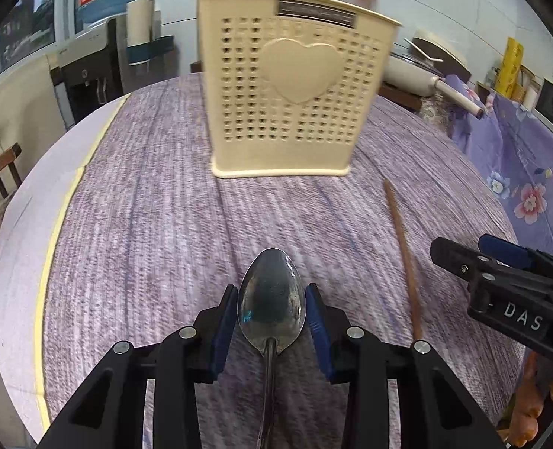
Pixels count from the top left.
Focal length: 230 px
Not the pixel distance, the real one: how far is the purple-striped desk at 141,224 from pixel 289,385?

Approximately 5.8in.

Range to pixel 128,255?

Around 5.3in.

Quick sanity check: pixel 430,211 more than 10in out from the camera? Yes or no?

no

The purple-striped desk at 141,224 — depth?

About 6.0in from the camera.

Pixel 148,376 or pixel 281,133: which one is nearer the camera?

Should be pixel 148,376.

